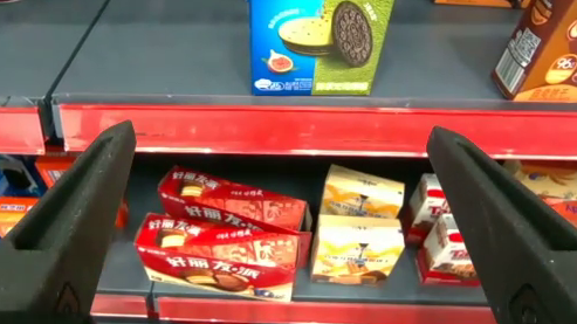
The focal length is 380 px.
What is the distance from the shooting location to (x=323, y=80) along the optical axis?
297mm

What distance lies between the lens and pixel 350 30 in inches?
10.53

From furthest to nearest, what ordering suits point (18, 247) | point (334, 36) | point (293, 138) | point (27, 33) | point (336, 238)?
point (336, 238)
point (27, 33)
point (293, 138)
point (334, 36)
point (18, 247)

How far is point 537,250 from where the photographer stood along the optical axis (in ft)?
0.262

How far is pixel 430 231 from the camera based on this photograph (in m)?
0.653

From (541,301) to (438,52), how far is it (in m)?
0.325

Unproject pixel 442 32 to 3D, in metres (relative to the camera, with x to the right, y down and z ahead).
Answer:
(0.151, -0.129, 0.386)

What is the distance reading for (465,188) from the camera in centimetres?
10.5

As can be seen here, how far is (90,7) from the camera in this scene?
39.6 centimetres

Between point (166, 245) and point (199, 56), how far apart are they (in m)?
0.307

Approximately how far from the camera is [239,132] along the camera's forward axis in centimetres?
30.6

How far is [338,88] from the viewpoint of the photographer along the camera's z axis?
305mm

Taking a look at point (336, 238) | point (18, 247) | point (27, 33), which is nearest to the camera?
point (18, 247)

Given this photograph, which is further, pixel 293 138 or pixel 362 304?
pixel 362 304

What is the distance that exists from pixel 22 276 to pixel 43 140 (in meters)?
0.285

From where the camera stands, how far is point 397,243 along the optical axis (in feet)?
1.817

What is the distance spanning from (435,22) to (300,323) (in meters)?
0.491

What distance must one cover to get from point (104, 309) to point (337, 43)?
1.913 ft

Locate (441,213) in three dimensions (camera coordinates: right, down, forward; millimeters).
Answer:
(224, 75, 590)

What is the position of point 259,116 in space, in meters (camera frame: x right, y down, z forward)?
(-0.024, -0.036, 0.301)

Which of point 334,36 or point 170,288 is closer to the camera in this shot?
point 334,36

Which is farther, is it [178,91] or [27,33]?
[27,33]

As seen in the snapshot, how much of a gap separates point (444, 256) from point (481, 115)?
33.4cm
